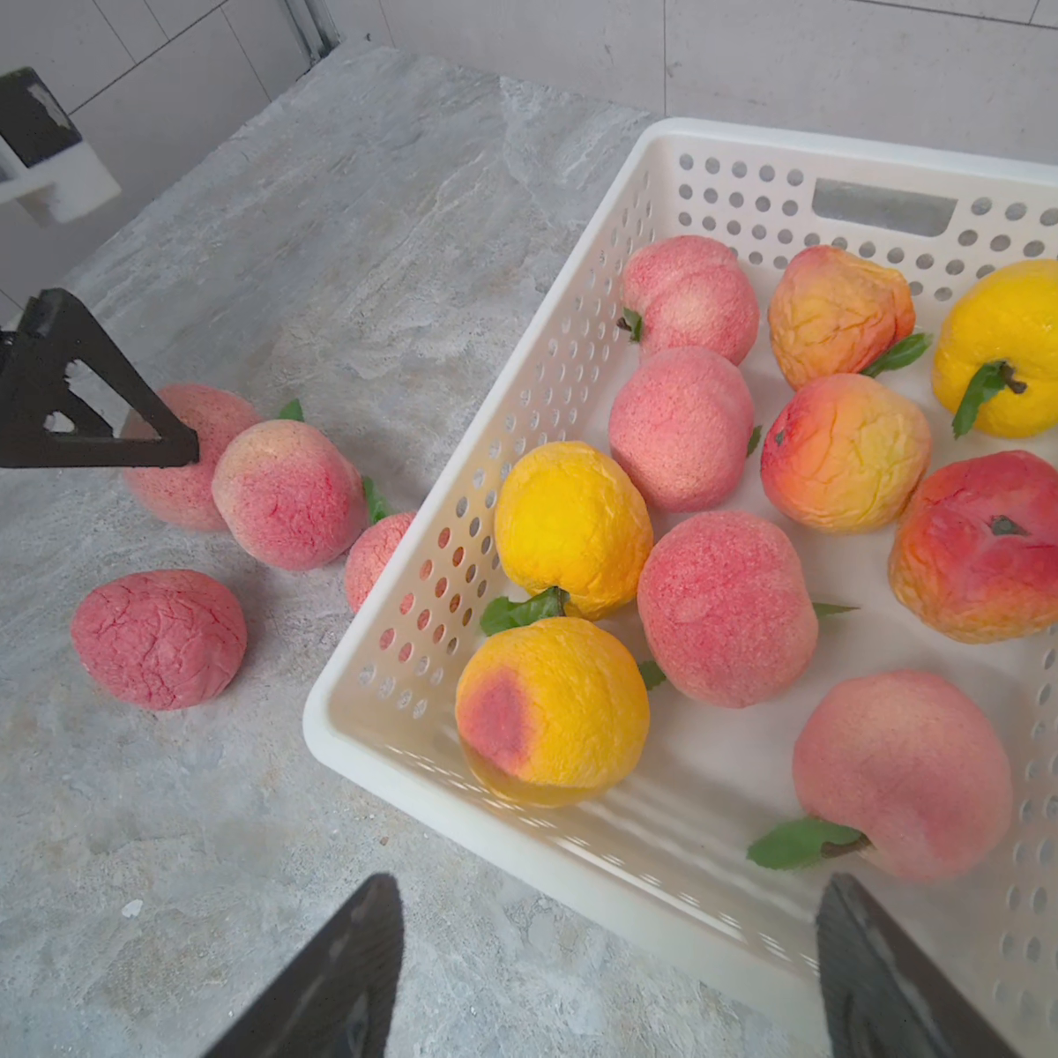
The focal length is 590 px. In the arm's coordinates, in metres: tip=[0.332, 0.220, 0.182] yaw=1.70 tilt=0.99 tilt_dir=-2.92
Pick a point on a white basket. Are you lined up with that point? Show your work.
White basket: at (1046, 931)
Spot straight below the gripper: (648, 908)
Error right in the picture ≈ 0.123 m
Error up in the picture ≈ -0.005 m
Picture right, in the arm's axes = (cos(yaw), sin(yaw)) = (cos(1.70), sin(1.70)) = (-0.129, 0.992)
Picture up, in the arm's axes = (-sin(yaw), cos(yaw)) = (-0.992, -0.129)
Move = error right × picture right + error up × picture up = 0.123 × (-0.129, 0.992) + (-0.005) × (-0.992, -0.129) = (-0.011, 0.123) m
New position = tip + move = (0.332, 0.220) + (-0.011, 0.123) = (0.321, 0.343) m
Distance to move = √((-0.011)² + 0.123²) = 0.123 m
Lined up (within 0.02 m)? 0.123 ≥ 0.02, so no
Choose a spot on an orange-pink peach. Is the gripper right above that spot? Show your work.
Orange-pink peach: at (905, 773)
Spot straight below the gripper: (648, 908)
Error right in the picture ≈ 0.084 m
Error up in the picture ≈ 0.036 m
Picture right, in the arm's axes = (cos(yaw), sin(yaw)) = (cos(1.70), sin(1.70)) = (-0.129, 0.992)
Picture up, in the arm's axes = (-sin(yaw), cos(yaw)) = (-0.992, -0.129)
Move = error right × picture right + error up × picture up = 0.084 × (-0.129, 0.992) + 0.036 × (-0.992, -0.129) = (-0.047, 0.079) m
New position = tip + move = (0.332, 0.220) + (-0.047, 0.079) = (0.285, 0.299) m
Distance to move = √((-0.047)² + 0.079²) = 0.092 m
Lined up (within 0.02 m)? 0.092 ≥ 0.02, so no
